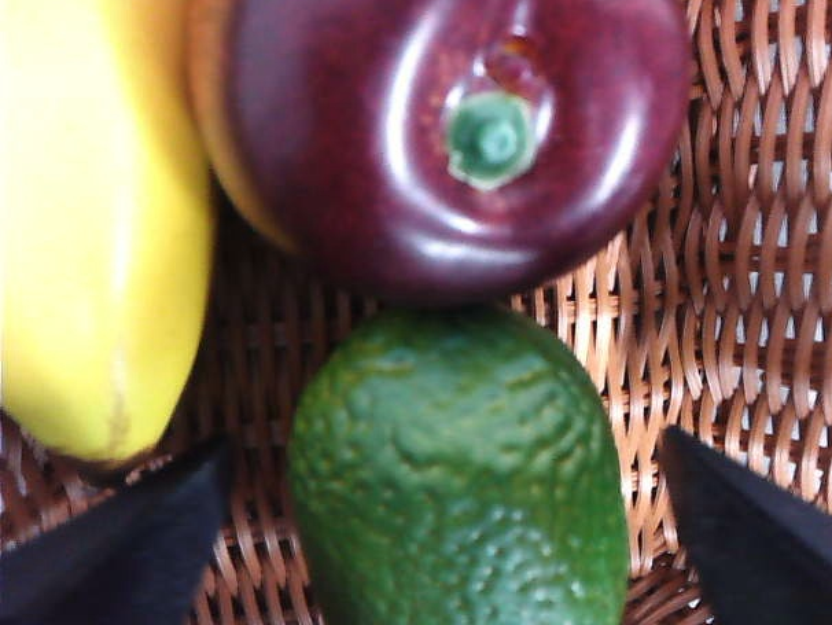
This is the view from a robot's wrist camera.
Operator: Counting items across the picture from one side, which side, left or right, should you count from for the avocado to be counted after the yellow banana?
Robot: Left.
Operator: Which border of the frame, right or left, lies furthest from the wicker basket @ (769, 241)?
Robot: Left.
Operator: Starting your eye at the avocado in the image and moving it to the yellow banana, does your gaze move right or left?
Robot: Left.
